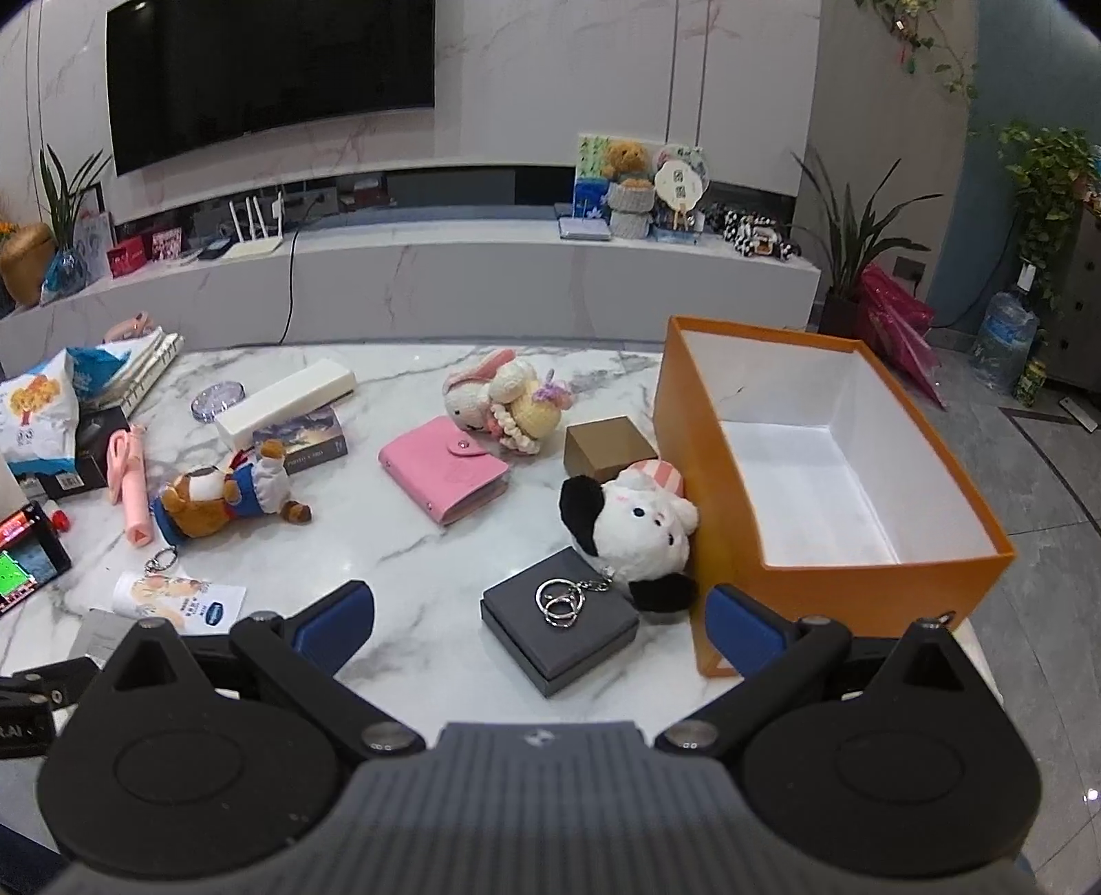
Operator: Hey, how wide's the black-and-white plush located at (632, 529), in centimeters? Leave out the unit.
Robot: 8
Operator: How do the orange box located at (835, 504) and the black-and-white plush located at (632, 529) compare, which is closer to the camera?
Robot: black-and-white plush
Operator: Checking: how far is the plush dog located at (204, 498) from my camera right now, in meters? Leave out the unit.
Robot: 0.36
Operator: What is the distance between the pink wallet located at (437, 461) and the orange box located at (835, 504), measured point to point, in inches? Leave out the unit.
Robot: 15
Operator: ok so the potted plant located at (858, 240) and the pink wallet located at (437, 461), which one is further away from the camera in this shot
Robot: potted plant
